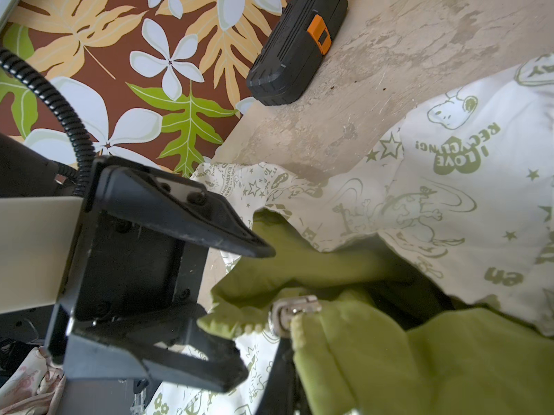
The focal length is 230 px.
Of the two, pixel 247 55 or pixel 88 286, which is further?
pixel 247 55

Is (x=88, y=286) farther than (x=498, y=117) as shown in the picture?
No

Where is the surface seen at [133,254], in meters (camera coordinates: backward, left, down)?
(-0.130, 0.075, 0.023)

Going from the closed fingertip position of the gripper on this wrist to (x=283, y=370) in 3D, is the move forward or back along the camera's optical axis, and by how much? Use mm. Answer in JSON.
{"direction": "back", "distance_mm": 24}

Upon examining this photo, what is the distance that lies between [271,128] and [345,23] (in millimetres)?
243

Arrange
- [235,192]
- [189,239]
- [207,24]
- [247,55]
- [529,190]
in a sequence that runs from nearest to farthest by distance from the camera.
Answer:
[189,239] → [529,190] → [235,192] → [207,24] → [247,55]

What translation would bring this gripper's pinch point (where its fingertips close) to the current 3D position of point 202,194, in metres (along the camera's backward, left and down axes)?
(-0.052, 0.053, -0.058)

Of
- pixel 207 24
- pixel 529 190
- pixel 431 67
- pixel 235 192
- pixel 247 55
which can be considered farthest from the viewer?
pixel 247 55

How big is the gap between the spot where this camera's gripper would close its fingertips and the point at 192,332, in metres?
0.08

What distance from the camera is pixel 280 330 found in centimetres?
9.4

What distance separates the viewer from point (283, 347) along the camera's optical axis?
8.2 cm

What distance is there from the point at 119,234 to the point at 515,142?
0.24m

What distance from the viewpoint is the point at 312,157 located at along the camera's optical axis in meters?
0.37

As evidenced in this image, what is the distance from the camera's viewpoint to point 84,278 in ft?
0.37

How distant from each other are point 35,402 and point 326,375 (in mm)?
860

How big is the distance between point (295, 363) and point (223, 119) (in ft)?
2.18

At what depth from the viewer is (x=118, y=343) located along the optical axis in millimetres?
107

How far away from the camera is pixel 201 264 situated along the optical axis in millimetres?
165

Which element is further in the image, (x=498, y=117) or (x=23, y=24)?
(x=23, y=24)

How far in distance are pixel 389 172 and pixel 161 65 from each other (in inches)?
22.11

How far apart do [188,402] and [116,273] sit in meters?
0.29

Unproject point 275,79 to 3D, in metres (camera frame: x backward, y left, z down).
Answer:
(-0.428, 0.001, -0.220)

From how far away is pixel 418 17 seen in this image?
1.089ft

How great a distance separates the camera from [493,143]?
0.15 m

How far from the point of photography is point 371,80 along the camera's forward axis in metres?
0.34

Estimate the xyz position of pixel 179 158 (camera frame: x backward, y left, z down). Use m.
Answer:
(-0.657, 0.263, -0.123)

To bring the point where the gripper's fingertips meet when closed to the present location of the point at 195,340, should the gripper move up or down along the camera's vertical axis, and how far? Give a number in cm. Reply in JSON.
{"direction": "down", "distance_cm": 2.2}
